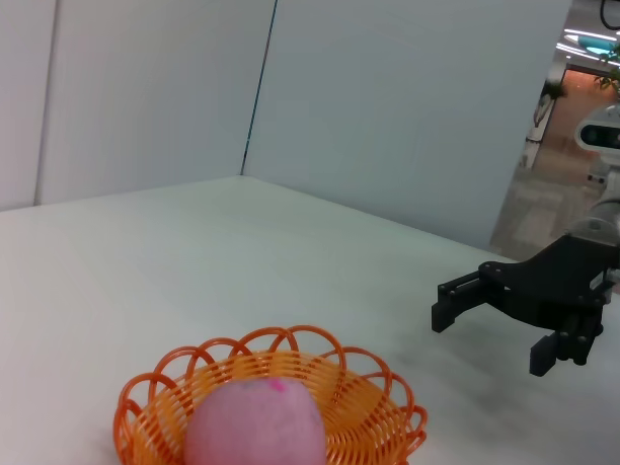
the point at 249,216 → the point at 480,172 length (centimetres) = 30.7
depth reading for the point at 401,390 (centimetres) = 40.2
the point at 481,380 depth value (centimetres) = 44.3
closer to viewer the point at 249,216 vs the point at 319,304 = point at 319,304
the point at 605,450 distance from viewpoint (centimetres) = 38.9
